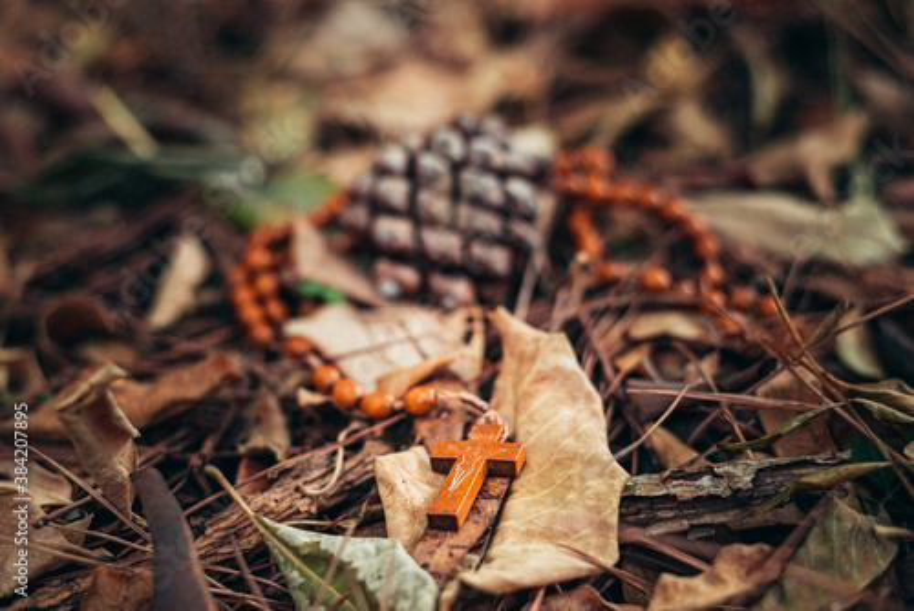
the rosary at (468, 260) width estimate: 156 mm
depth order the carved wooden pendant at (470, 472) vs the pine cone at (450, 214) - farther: the pine cone
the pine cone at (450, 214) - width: 59 mm
